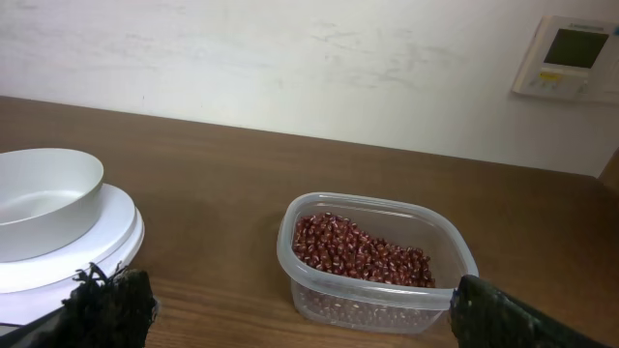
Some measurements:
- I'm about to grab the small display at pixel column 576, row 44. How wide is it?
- Maybe 5.5 centimeters.
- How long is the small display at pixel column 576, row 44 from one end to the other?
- Roughly 7.8 centimeters at its longest.
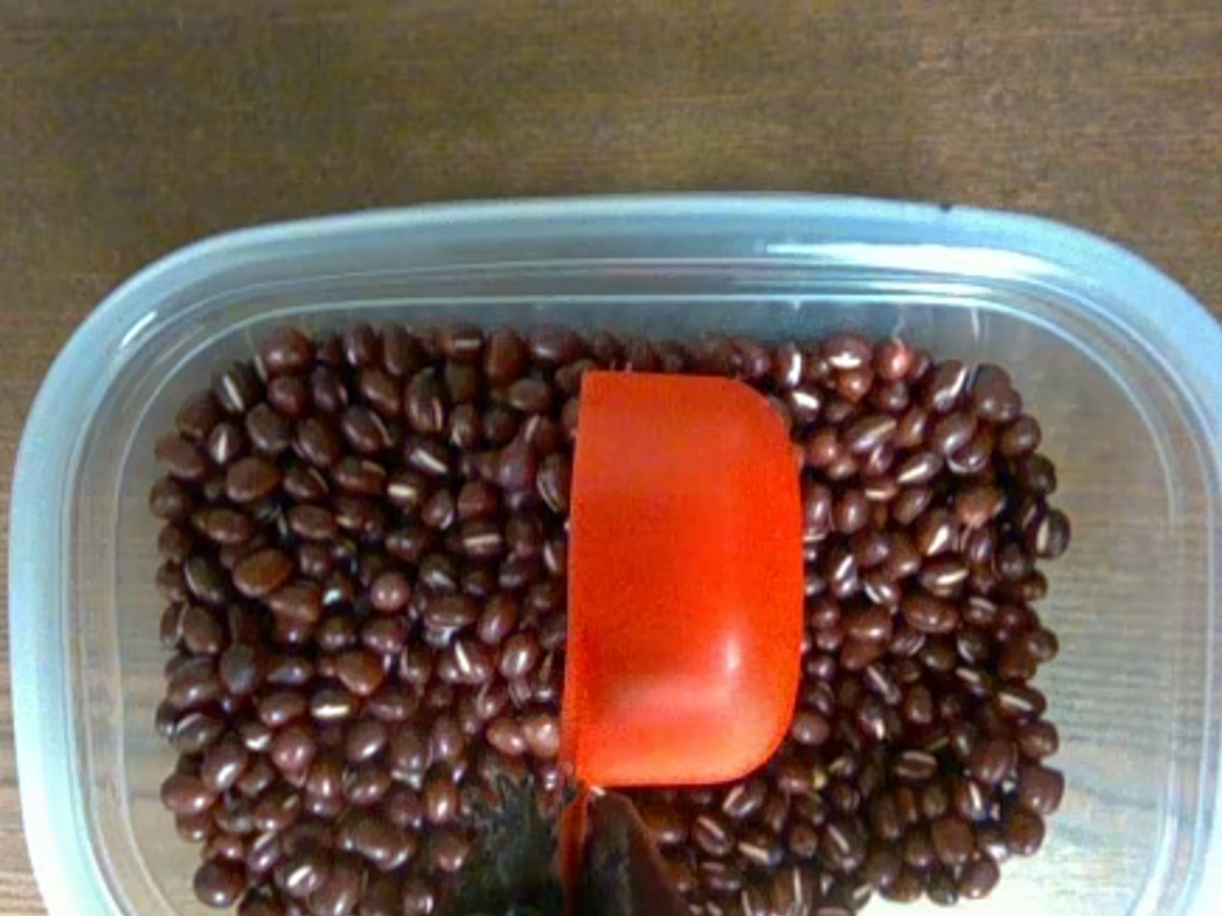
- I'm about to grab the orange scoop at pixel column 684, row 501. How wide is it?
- Maybe 2.9 centimeters.
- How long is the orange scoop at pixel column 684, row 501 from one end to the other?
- Roughly 5.1 centimeters at its longest.
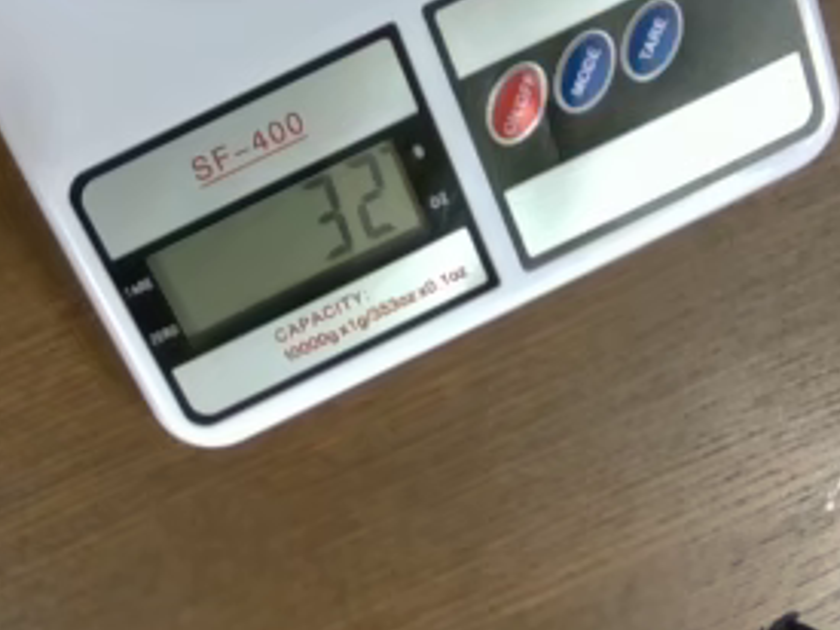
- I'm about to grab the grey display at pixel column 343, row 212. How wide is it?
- Maybe 1.7 centimeters.
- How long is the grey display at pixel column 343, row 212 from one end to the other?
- Roughly 5.1 centimeters at its longest.
